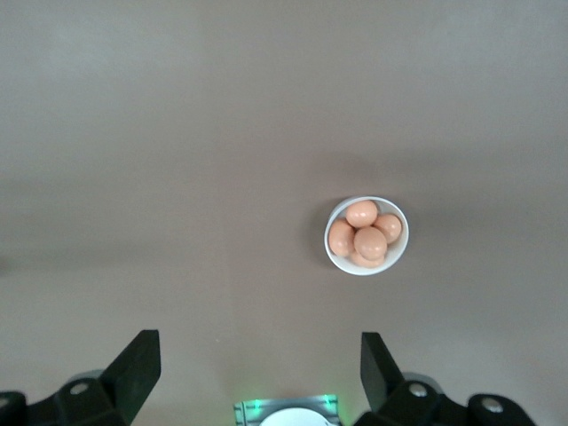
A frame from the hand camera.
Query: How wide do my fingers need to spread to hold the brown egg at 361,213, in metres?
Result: About 0.04 metres.
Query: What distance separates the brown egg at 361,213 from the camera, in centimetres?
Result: Looks like 46 centimetres.
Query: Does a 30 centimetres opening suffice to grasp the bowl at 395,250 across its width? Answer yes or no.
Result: yes
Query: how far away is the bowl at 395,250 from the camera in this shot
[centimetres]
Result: It's about 49 centimetres away.
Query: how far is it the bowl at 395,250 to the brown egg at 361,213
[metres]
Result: Somewhere around 0.08 metres.
